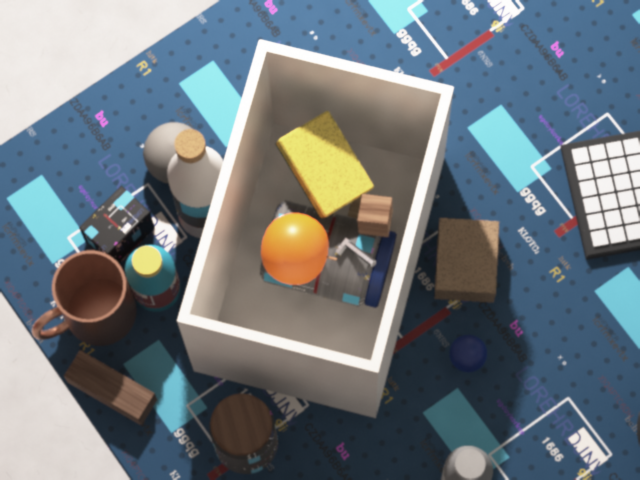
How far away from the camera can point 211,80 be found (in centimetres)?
231.7

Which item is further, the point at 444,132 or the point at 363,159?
the point at 363,159

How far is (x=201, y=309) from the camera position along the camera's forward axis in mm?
2094

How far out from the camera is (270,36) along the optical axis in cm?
233.1

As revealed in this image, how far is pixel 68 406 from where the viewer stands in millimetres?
3126

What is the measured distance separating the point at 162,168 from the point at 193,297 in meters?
0.254

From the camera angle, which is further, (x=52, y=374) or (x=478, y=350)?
(x=52, y=374)

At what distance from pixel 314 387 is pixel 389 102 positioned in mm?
302

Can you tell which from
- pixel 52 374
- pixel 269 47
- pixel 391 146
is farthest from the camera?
pixel 52 374

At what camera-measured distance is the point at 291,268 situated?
2083 mm

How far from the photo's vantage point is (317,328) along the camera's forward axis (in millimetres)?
2233

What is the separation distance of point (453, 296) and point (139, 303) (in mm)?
336

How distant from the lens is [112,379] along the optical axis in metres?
2.190

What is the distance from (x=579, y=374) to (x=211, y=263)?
424mm

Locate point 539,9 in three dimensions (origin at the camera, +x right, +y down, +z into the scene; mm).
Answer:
(245, -257, 2335)

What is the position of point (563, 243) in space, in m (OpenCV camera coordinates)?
(0.263, 0.004, 2.259)

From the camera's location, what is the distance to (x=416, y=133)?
2209mm
